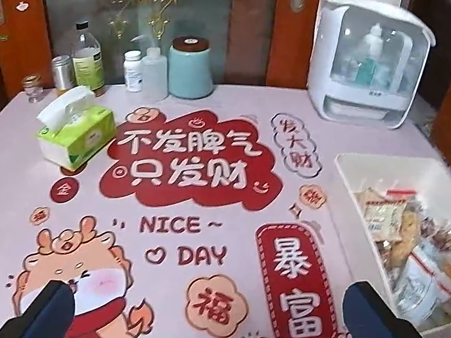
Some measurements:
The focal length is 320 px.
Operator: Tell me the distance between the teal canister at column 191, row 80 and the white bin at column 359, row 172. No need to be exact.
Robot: 44 centimetres
